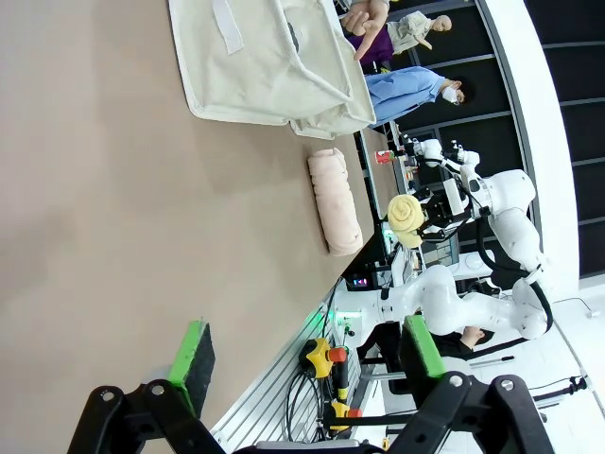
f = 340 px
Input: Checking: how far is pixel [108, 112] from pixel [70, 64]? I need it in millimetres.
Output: 57 mm.
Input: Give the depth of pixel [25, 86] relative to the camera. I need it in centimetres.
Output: 17.5 cm.
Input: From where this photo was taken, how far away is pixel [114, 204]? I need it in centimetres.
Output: 25.4 cm.
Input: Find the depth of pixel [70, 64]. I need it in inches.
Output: 8.4 in.
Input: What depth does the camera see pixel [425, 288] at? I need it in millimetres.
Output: 991 mm.
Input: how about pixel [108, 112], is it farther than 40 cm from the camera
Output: No.
